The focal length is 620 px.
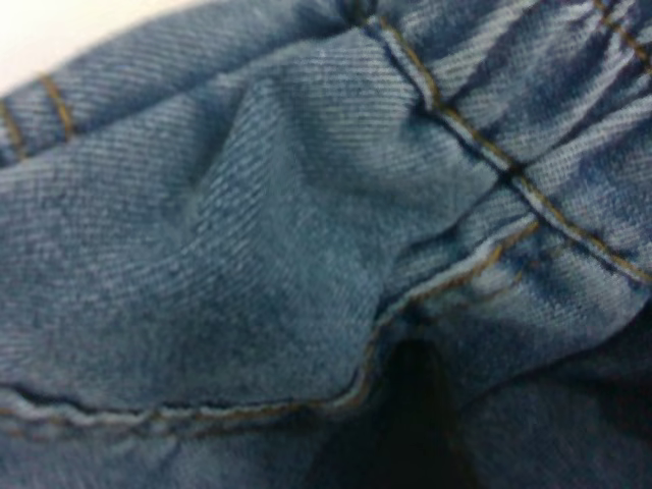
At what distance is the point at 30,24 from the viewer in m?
0.17

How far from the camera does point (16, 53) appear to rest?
166 mm

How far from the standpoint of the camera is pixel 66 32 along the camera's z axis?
0.554ft
